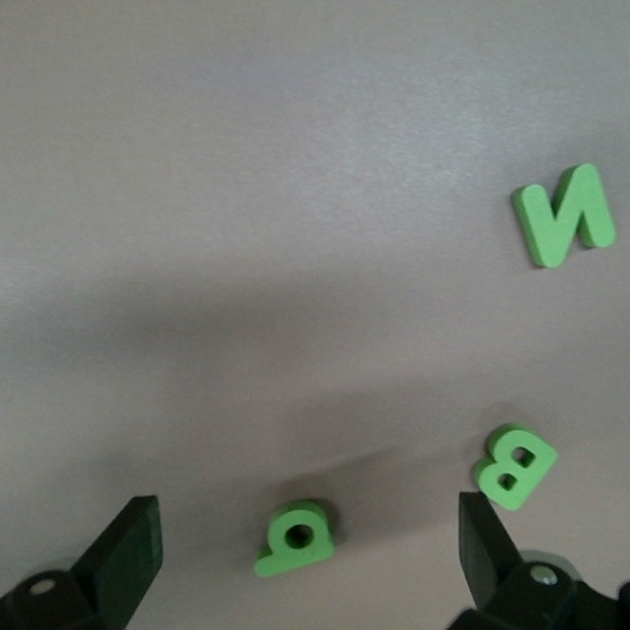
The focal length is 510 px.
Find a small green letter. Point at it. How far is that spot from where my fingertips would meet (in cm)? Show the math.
Where the fingertips would meet: at (310, 502), depth ≈ 16.4 cm
Small green letter: at (508, 475), depth ≈ 20.6 cm
Forward = object depth - fingertip depth = 20.6 - 16.4 = 4.2 cm
Right of the fingertips ≈ 7.8 cm
Down from the fingertips ≈ 0.5 cm
Distance = sqrt(forward^2 + right^2 + down^2) = sqrt(4.2^2 + 7.8^2 + 0.5^2) = 8.9 cm
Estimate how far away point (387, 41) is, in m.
0.177
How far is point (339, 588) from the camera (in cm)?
21.1
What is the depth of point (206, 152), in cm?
18.0
